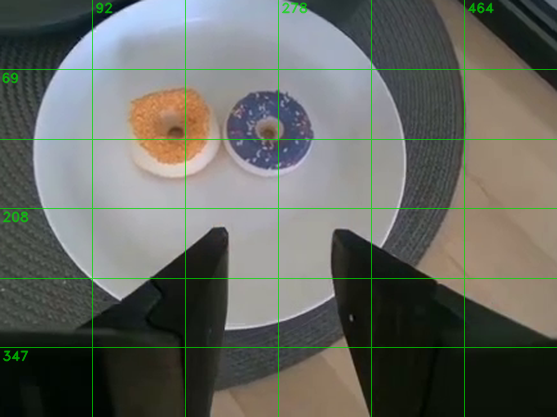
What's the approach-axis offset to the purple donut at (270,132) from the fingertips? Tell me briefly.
Estimated 5.3 in.

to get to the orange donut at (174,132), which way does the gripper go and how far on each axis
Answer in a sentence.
The move is 1.9 in to the left, 0.2 in up and 4.6 in forward.

